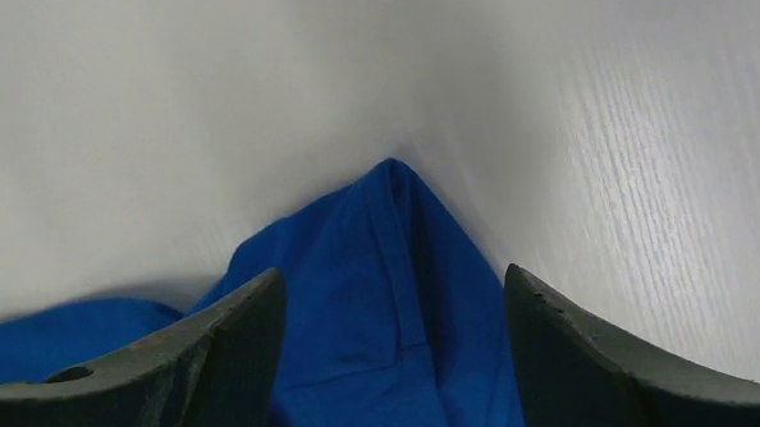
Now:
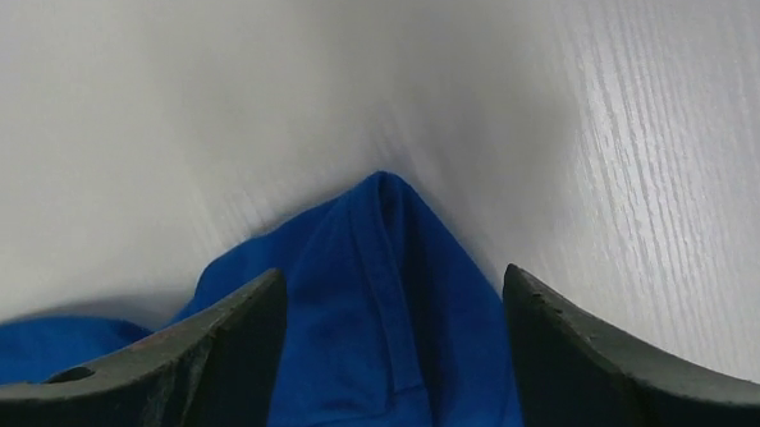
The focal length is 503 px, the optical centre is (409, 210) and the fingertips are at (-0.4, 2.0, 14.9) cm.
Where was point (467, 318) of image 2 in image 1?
[466, 287]
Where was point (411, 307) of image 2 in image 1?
[416, 278]
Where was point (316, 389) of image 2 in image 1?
[333, 346]
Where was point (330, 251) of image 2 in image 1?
[346, 226]
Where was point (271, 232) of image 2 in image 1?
[294, 214]
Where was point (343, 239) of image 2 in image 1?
[357, 215]
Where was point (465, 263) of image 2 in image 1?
[464, 241]
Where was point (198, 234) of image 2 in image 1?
[225, 221]
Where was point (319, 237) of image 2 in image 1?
[336, 217]
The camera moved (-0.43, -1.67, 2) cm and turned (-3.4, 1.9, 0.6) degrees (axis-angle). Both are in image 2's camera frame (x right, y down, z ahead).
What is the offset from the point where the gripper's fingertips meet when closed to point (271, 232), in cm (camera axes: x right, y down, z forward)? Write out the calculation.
Same point in image 1: (294, 214)
Lens distortion: small
Without the rotation = (294, 214) rotated by (3.4, -1.9, -0.6) degrees = (276, 185)
Shift in y = 185 - 232 = -47 px
Pixels from centre = 185 - 210 = -25 px
Depth = (focal length * move down - pixels from centre * move ahead) / shift = (503 * (-1.67) - (-25) * 2) / (-47) = (-840.01 - (-50)) / (-47) = -790.01 / (-47) = 16.8 cm
Right of the camera = (x - centre x) * depth / focal length = (271 - 409) * 16.8 / 503 = -4.6 cm
Down from the camera = (y - centre y) * depth / focal length = (232 - 210) * 16.8 / 503 = 0.7 cm
Offset = (right, down, depth) - fingertips = (-4.6, 0.7, 16.8) - (-0.4, 2.0, 14.9) = (-4.2, -1.3, 1.9) cm
Between the fingers? no
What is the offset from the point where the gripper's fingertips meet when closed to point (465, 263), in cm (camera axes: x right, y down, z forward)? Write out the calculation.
Same point in image 1: (464, 241)
Lens distortion: small
Without the rotation = (464, 241) rotated by (3.4, -1.9, -0.6) degrees = (447, 211)
Shift in y = 211 - 263 = -52 px
Pixels from centre = 211 - 210 = 1 px
Depth = (focal length * move down - pixels from centre * move ahead) / shift = (503 * (-1.67) - 1 * 2) / (-52) = (-840.01 - 2) / (-52) = -842.01 / (-52) = 16.2 cm
Right of the camera = (x - centre x) * depth / focal length = (465 - 409) * 16.2 / 503 = 1.8 cm
Down from the camera = (y - centre y) * depth / focal length = (263 - 210) * 16.2 / 503 = 1.7 cm
Offset = (right, down, depth) - fingertips = (1.8, 1.7, 16.2) - (-0.4, 2.0, 14.9) = (2.2, -0.3, 1.3) cm
Between the fingers? maybe
